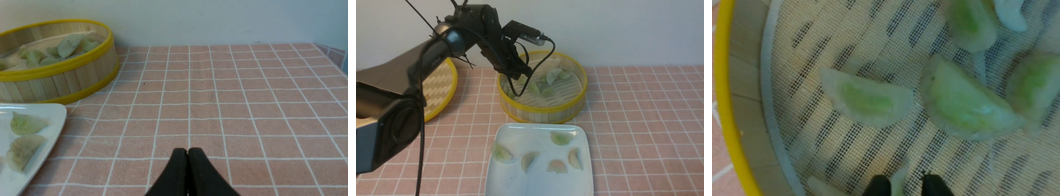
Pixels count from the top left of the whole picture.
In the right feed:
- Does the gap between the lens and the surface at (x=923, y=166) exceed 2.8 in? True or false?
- True.
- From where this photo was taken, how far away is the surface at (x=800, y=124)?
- I'd estimate 0.166 m.
